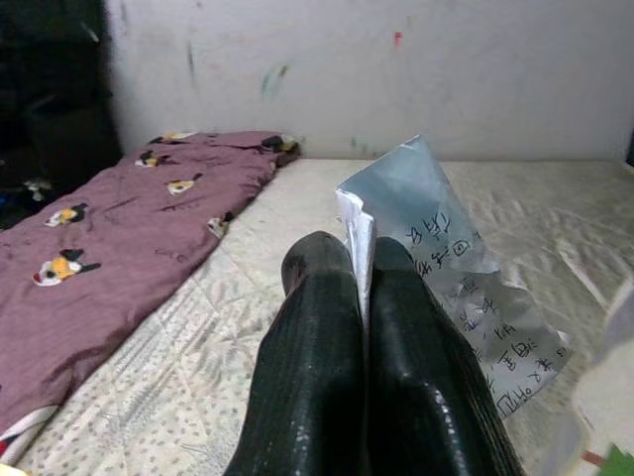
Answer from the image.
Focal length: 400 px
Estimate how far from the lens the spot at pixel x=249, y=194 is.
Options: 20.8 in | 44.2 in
44.2 in
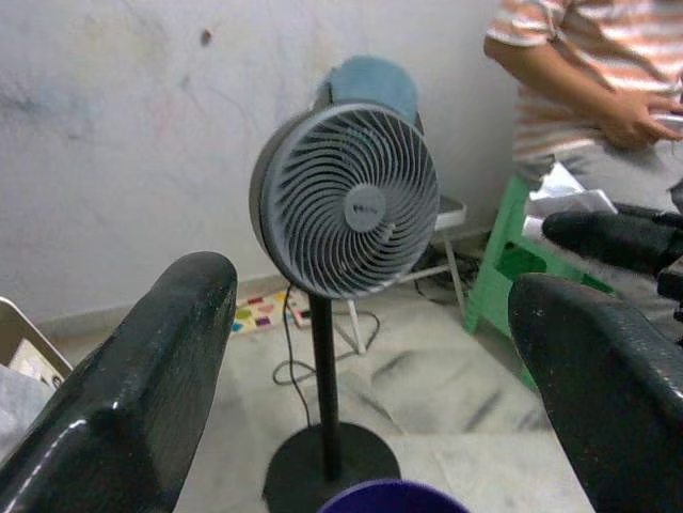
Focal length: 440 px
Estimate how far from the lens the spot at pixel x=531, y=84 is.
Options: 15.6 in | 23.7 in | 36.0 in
36.0 in
